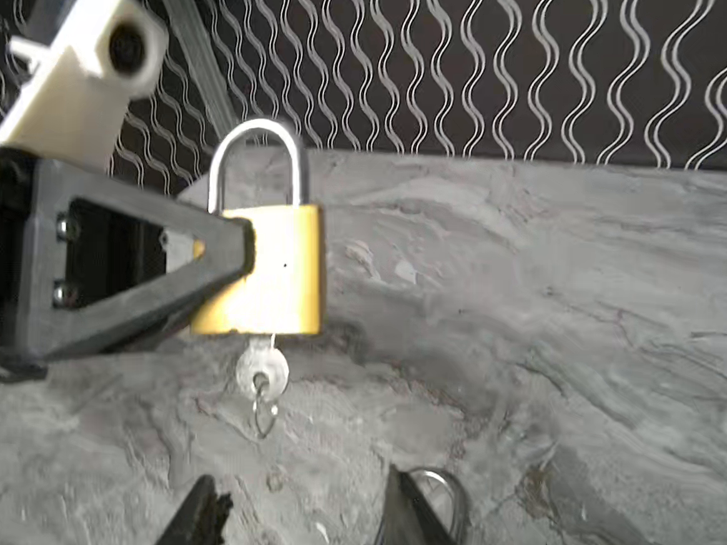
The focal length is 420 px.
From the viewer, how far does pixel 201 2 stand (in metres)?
0.701

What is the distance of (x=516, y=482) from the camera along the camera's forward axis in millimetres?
294

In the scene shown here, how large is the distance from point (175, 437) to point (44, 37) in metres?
0.308

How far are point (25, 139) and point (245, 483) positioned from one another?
267 mm

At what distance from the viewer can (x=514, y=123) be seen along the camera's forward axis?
58.5 cm

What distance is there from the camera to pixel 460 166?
0.583 m

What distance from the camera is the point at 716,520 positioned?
0.879ft

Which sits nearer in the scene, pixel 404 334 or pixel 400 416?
pixel 400 416

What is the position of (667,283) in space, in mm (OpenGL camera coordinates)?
(246, -8, -389)

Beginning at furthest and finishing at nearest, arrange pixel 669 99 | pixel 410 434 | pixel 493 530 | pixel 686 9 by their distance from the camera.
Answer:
pixel 669 99 → pixel 686 9 → pixel 410 434 → pixel 493 530

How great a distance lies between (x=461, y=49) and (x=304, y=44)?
0.254 m

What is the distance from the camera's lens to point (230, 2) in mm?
673

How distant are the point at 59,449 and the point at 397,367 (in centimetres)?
32.4

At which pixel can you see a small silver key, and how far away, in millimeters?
(263, 371), 137 millimeters

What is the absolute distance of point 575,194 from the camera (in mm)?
497

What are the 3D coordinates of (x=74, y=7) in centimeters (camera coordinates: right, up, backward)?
(-11.4, 9.8, -14.6)

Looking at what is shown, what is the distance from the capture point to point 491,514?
0.283 m

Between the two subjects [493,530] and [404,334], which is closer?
[493,530]
